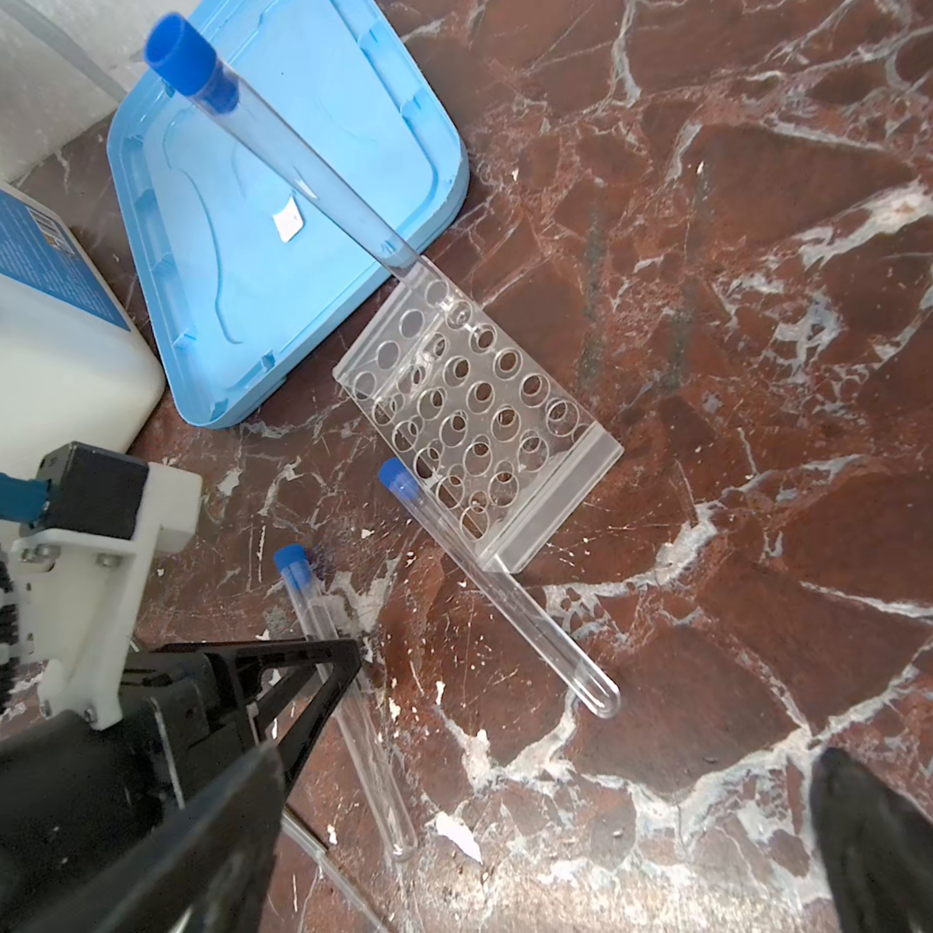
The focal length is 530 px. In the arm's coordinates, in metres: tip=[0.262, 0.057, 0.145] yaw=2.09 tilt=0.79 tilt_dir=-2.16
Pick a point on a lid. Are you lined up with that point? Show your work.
Lid: pixel (256, 277)
Spot straight below the gripper: (670, 672)
Offset right in the image ≈ -0.261 m
Offset up in the image ≈ 0.228 m
Image right, in the arm's axes = (cos(yaw), sin(yaw)) = (cos(2.09), sin(2.09)) = (-0.496, 0.868)
Image up, in the arm's axes = (-sin(yaw), cos(yaw)) = (-0.868, -0.496)
Move = offset right × image right + offset up × image up = -0.261 × (-0.496, 0.868) + 0.228 × (-0.868, -0.496) = (-0.068, -0.340) m
Target = tip + move = (0.262, 0.057) + (-0.068, -0.340) = (0.194, -0.283) m
Distance to move = √((-0.068)² + (-0.340)²) = 0.347 m
Lined up (within 0.02 m)? 0.347 ≥ 0.02, so no
